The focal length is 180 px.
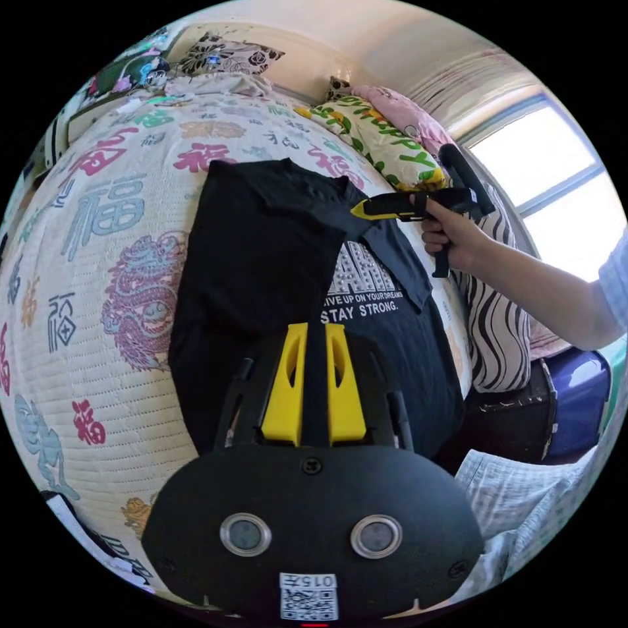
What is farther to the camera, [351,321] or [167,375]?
[351,321]

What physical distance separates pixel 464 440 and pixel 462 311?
25.29 inches

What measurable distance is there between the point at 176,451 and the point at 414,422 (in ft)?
1.32

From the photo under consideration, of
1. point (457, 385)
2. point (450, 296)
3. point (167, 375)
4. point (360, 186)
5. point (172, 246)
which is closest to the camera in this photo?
point (167, 375)

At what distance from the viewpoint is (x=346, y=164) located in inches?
22.76

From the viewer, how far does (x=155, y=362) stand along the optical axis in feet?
0.50

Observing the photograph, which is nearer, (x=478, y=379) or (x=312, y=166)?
(x=312, y=166)

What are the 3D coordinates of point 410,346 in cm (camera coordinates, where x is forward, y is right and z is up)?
(36.5, 21.0, -6.9)

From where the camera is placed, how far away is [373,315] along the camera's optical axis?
34.2 centimetres

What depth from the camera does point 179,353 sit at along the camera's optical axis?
0.16 m

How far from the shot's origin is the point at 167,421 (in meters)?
0.14

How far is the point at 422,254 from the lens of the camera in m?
0.66

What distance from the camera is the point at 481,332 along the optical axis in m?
0.60

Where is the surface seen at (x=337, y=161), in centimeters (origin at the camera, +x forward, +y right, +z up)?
(54.5, 8.1, 56.0)

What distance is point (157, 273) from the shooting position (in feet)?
0.59

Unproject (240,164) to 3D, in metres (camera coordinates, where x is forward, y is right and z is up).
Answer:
(0.296, -0.153, 0.313)

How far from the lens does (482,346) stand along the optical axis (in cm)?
58.6

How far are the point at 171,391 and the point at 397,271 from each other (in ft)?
1.66

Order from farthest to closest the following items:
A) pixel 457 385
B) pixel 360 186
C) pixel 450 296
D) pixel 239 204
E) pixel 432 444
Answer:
pixel 450 296, pixel 360 186, pixel 457 385, pixel 432 444, pixel 239 204

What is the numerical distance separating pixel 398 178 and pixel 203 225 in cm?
99.7

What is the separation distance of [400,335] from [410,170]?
912 mm

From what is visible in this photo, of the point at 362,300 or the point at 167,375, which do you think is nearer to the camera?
the point at 167,375

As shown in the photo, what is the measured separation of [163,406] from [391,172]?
3.935 feet
